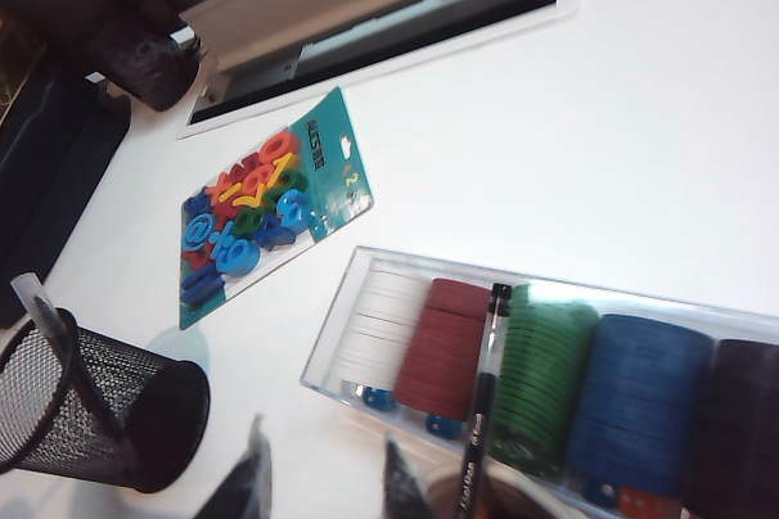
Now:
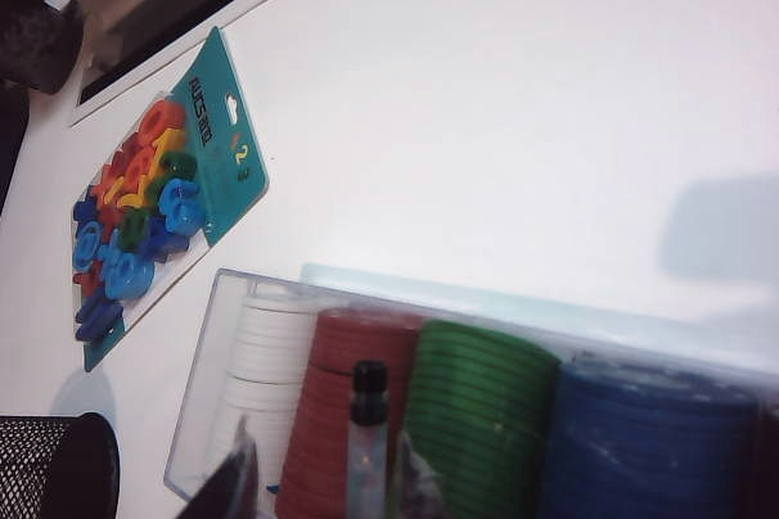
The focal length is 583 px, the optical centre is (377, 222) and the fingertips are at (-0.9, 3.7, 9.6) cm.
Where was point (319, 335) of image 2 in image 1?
[435, 290]
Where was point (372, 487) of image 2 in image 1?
[496, 354]
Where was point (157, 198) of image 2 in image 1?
[275, 202]
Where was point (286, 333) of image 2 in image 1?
[404, 290]
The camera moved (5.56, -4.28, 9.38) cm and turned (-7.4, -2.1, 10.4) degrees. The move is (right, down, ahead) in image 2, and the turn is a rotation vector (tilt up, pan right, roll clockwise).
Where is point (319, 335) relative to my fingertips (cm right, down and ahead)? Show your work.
Match in image 1: (435, 290)
Lens distortion: small
Corrected for the turn = (435, 290) rotated by (7.4, 2.1, -10.4) degrees = (461, 201)
Shift in x = 461 − 319 = 142 px
Pixels from centre = 461 − 377 = 84 px
Depth = (focal length × move right − pixels from centre × move ahead) ÷ shift = (583 × 5.56 − 84 × 9.38) ÷ 142 = (3241.48 − 787.92) ÷ 142 = 2453.56 ÷ 142 = 17.3 cm
Right of the camera = (x − centre x) × depth ÷ focal length = (319 − 377) × 17.3 ÷ 583 = -1.7 cm
Down from the camera = (y − centre y) × depth ÷ focal length = (335 − 222) × 17.3 ÷ 583 = 3.4 cm
From the fingertips = (right, down, depth) − fingertips = (-1.7, 3.4, 17.3) − (-0.9, 3.7, 9.6) = (-0.8, -0.3, 7.7) cm
Would closing now pinch that exact spot? no
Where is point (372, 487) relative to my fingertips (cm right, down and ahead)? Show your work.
Match in image 1: (496, 354)
Lens distortion: small
Corrected for the turn = (496, 354) rotated by (7.4, 2.1, -10.4) degrees = (531, 253)
Shift in y = 253 − 487 = -234 px
Pixels from centre = 253 − 222 = 31 px
Depth = (focal length × move down − pixels from centre × move ahead) ÷ shift = (583 × (-4.28) − 31 × 9.38) ÷ (-234) = (-2495.24 − 290.78) ÷ (-234) = -2786.02 ÷ (-234) = 11.9 cm
Right of the camera = (x − centre x) × depth ÷ focal length = (372 − 377) × 11.9 ÷ 583 = -0.1 cm
Down from the camera = (y − centre y) × depth ÷ focal length = (487 − 222) × 11.9 ÷ 583 = 5.4 cm
From the fingertips = (right, down, depth) − fingertips = (-0.1, 5.4, 11.9) − (-0.9, 3.7, 9.6) = (0.8, 1.7, 2.3) cm
Would closing now pinch that exact spot? no
